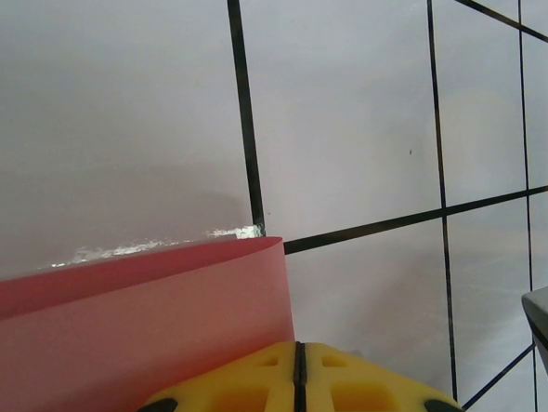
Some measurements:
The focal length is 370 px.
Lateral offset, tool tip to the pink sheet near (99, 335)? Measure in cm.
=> 3.9 cm to the left
